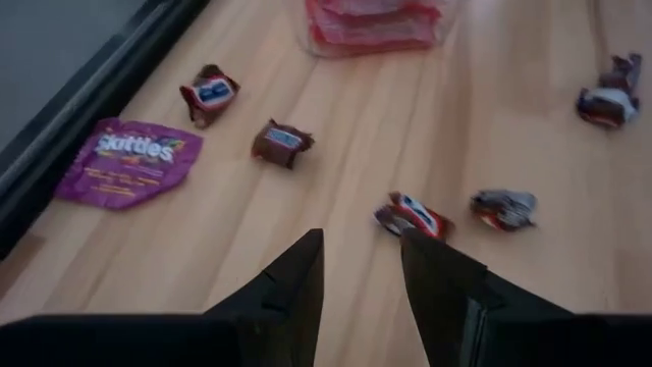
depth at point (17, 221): 21 cm.
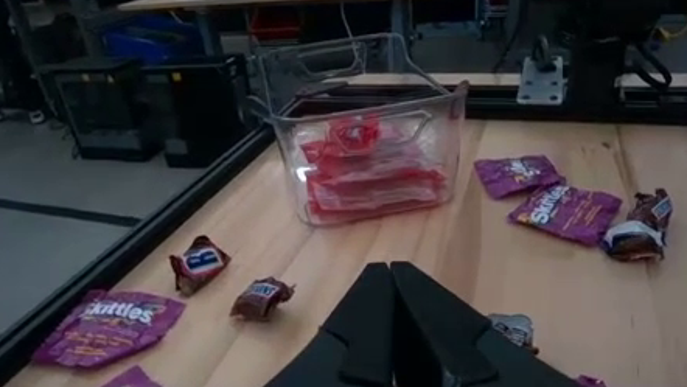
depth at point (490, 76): 74 cm.
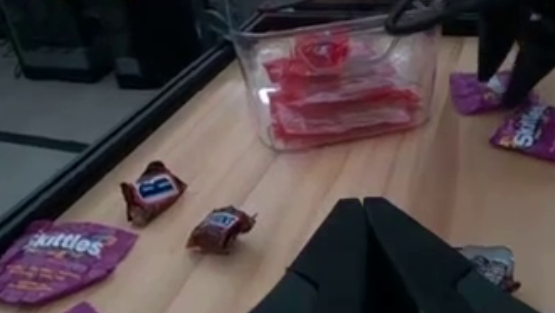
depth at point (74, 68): 277 cm.
